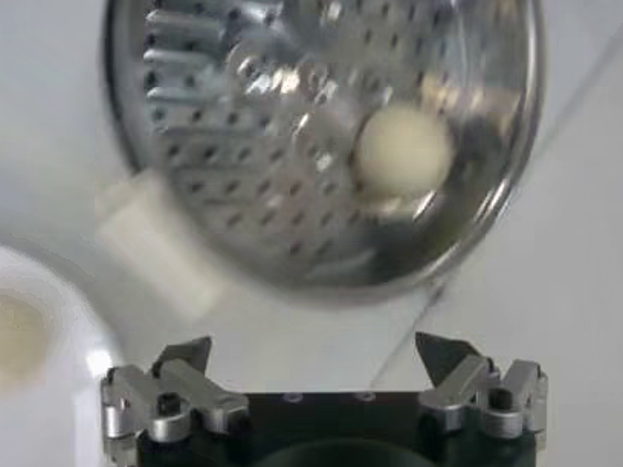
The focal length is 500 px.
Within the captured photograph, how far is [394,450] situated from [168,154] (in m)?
0.25

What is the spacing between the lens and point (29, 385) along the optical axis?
43.3 centimetres

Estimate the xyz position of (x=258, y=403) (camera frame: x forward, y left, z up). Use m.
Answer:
(0.159, 0.017, -0.054)

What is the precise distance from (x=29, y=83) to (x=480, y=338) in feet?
1.69

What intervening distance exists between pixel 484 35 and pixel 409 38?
58 mm

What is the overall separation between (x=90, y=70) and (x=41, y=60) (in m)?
0.04

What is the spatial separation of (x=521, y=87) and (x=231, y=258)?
0.25 metres

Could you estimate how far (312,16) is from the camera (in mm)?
356

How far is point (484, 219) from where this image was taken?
0.35 metres

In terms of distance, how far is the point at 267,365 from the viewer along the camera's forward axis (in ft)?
1.78

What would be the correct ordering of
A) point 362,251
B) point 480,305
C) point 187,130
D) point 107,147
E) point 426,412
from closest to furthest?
1. point 426,412
2. point 187,130
3. point 362,251
4. point 107,147
5. point 480,305

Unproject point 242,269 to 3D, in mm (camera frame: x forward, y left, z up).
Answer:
(292, 41, -21)

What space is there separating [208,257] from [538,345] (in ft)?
1.25

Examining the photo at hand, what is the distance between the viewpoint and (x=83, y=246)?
0.45 metres

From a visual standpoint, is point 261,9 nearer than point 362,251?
Yes

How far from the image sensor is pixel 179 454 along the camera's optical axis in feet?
0.45

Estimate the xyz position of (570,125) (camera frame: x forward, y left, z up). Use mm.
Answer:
(684, -347, 144)

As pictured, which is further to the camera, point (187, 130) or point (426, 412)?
point (187, 130)

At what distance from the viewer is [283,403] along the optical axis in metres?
0.16

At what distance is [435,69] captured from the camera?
0.41 meters

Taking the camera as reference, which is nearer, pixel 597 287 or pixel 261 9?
pixel 261 9

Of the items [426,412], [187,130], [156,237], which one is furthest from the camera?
[187,130]

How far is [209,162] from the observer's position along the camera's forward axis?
33.9 cm
